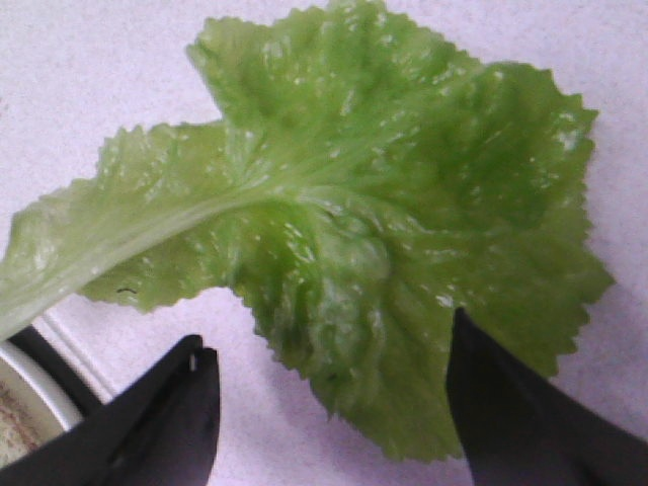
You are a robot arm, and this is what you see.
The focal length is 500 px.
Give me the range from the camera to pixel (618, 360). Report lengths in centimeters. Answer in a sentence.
Pixel (618, 360) is at a depth of 14.5 cm.

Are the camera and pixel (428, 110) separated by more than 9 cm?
Yes.

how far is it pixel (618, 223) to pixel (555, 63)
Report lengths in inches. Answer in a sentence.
The estimated distance from pixel (555, 63) to pixel (618, 223) is 2.0 in.

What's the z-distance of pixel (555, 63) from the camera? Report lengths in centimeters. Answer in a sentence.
Looking through the camera, pixel (555, 63) is about 14.7 cm away.

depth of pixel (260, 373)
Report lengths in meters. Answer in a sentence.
Pixel (260, 373) lies at roughly 0.154 m from the camera.

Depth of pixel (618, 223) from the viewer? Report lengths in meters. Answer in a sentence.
In this image, the depth of pixel (618, 223) is roughly 0.145 m.

